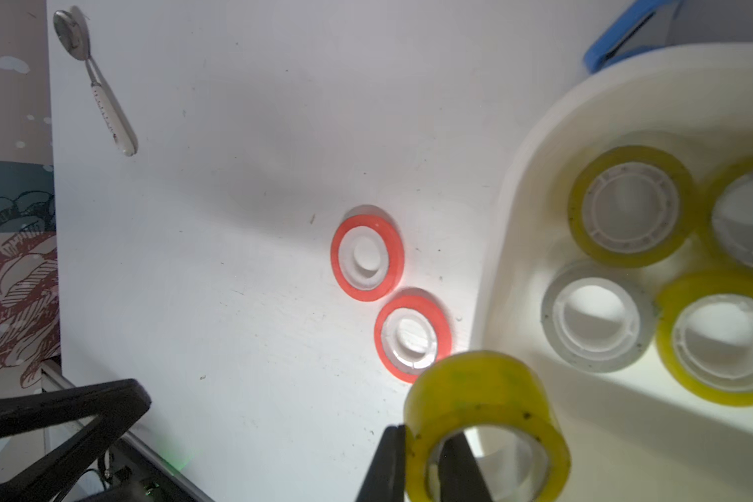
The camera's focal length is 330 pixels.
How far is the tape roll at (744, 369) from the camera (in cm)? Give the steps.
Actual size ≈ 5.1 cm
Opposite edges: (732, 273), (732, 405)
Size in pixels = 405 - 273 = 132 px
Distance from the camera = focal length · actual size / size in pixels = 330 · 5.1 / 132 = 12.7 cm
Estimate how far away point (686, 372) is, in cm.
14.0
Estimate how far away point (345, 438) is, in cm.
24.8
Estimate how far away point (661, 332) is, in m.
0.144
